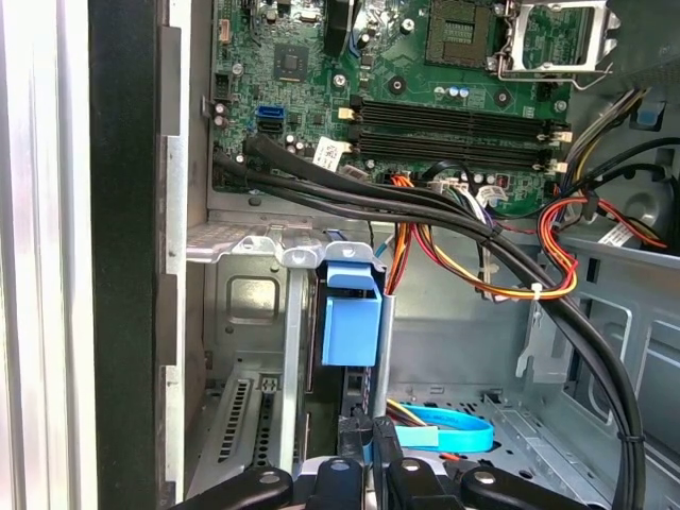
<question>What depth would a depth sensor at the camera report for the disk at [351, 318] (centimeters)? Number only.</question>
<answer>15.9</answer>
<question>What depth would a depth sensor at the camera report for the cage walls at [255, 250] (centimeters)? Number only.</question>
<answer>15.1</answer>
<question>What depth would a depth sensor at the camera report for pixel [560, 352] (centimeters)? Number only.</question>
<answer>28.1</answer>
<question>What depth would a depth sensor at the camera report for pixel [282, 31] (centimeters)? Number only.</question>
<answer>26.7</answer>
